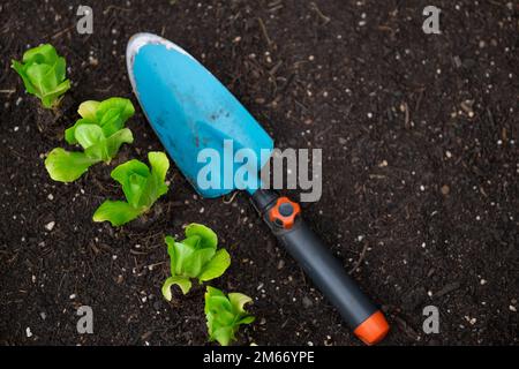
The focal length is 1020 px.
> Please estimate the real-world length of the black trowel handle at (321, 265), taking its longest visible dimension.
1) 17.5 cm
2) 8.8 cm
1
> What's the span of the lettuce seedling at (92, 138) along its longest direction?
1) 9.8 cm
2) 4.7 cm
1
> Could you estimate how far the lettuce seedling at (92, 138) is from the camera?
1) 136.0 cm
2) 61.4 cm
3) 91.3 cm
3
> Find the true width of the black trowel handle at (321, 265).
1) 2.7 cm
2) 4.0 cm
1
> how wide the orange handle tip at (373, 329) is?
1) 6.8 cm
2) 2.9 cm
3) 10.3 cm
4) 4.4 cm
2
